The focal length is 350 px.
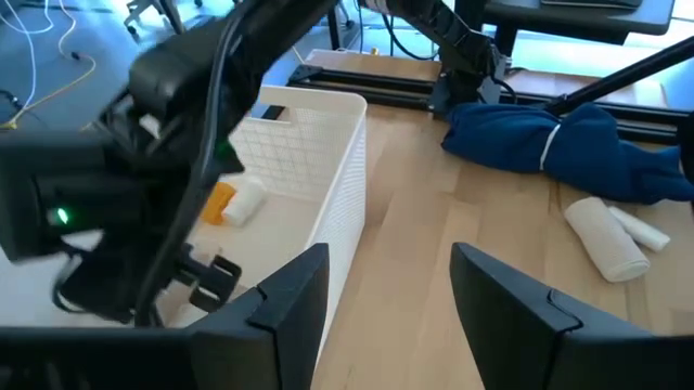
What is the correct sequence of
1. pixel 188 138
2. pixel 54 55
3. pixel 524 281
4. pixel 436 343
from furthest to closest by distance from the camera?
pixel 54 55 > pixel 436 343 > pixel 188 138 > pixel 524 281

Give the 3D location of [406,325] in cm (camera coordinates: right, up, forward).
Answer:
(7.2, -16.3, 44.7)

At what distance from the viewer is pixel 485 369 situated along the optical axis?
8.4 cm

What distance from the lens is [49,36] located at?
314.8 centimetres

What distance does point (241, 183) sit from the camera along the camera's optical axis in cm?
58.2

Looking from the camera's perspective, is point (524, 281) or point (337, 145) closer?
point (524, 281)

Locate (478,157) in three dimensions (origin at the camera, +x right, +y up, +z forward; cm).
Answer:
(21.6, 6.8, 58.6)

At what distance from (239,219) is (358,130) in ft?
0.91

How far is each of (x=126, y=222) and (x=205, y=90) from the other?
4.29 inches

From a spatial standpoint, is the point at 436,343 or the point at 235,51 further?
the point at 436,343

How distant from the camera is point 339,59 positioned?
0.83m

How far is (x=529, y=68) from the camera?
0.74 meters

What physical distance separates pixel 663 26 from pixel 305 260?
925mm

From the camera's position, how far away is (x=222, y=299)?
332 mm

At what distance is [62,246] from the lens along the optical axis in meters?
0.23

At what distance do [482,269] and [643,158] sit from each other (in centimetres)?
54.5

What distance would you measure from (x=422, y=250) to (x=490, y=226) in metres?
0.11

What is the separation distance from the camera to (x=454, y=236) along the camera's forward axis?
51.9 cm

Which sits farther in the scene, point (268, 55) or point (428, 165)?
point (428, 165)

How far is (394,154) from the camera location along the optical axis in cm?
63.4

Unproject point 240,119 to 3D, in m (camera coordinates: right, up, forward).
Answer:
(-0.086, 0.061, 0.274)

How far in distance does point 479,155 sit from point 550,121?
0.369ft

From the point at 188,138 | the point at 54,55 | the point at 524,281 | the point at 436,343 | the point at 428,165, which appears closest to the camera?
the point at 524,281
